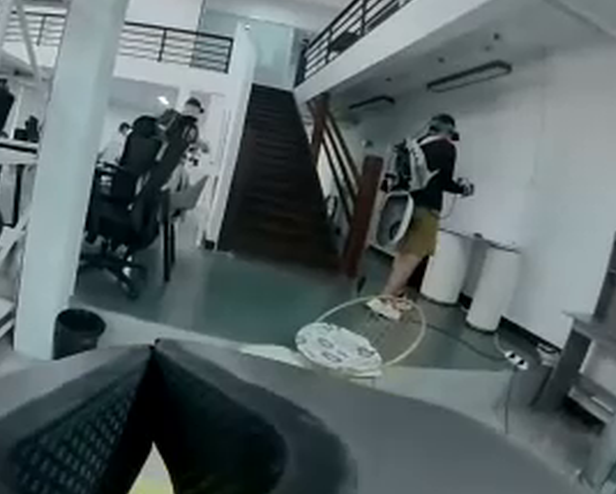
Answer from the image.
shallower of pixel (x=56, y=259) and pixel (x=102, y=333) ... Pixel (x=56, y=259).
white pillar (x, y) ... (x=72, y=139)
